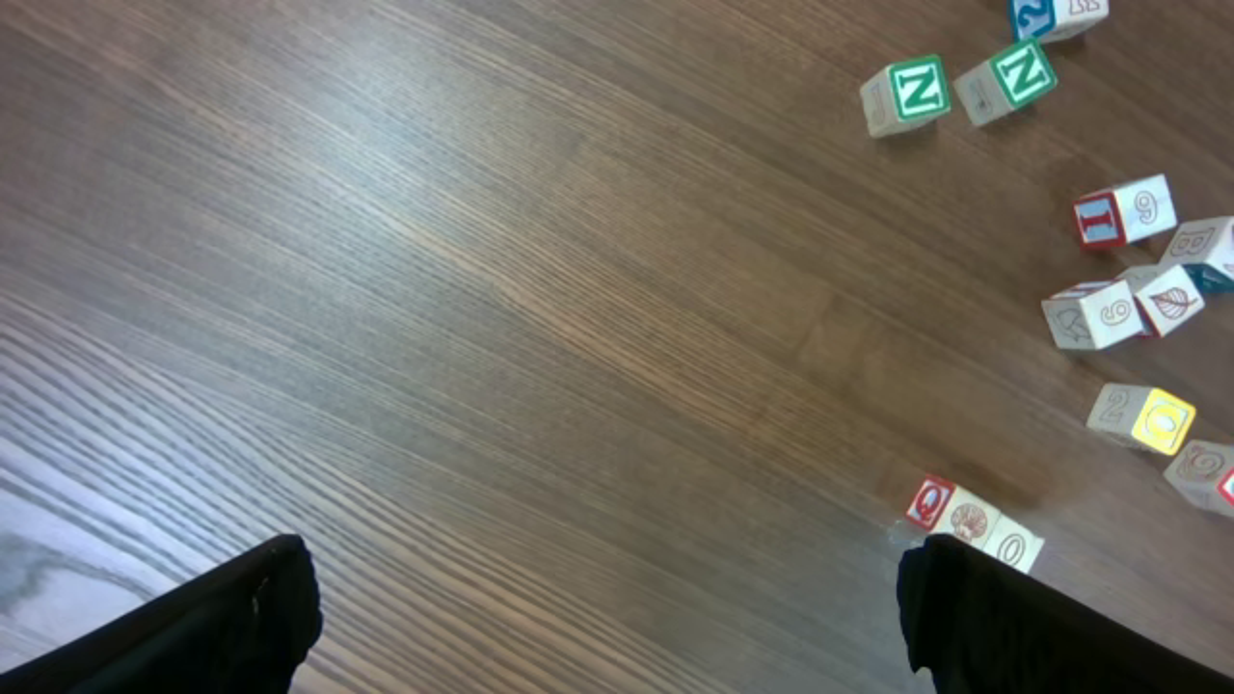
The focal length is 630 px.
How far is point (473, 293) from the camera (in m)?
0.34
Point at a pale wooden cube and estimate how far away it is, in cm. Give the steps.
Location: (1138, 415)
Opposite edges: (1129, 445), (1154, 389)
Size in pixels = sqrt((1154 - 1129)^2 + (445 - 389)^2) = 61 px
Real size ≈ 3.3 cm
Distance from the camera = focal length * real size / size in pixels = 630 * 3.3 / 61 = 34.1 cm
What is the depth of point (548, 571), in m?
0.34
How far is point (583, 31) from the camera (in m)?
0.34
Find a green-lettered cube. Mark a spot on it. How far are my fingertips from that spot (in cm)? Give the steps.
Where the fingertips would meet: at (610, 569), depth ≈ 9.5 cm
Green-lettered cube: at (907, 97), depth ≈ 32.1 cm
Ahead = object depth - fingertip depth = 32.1 - 9.5 = 22.6 cm
Right of the fingertips ≈ 15.1 cm
Down from the fingertips ≈ -16.3 cm
Total distance = sqrt(ahead^2 + right^2 + down^2) = sqrt(22.6^2 + 15.1^2 + (-16.3)^2) = 31.7 cm
